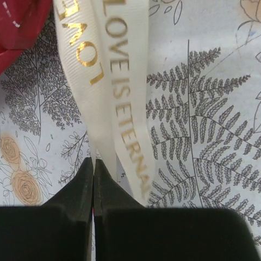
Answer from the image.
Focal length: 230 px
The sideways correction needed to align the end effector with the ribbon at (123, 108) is 1.5 centimeters right.
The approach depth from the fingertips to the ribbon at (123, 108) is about 0.6 centimeters.
